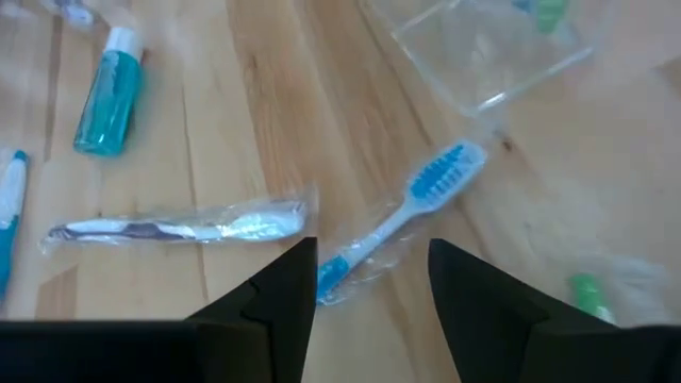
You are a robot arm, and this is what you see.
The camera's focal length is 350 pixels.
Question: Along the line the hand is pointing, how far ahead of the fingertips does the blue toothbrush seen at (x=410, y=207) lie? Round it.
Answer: 0.03 m

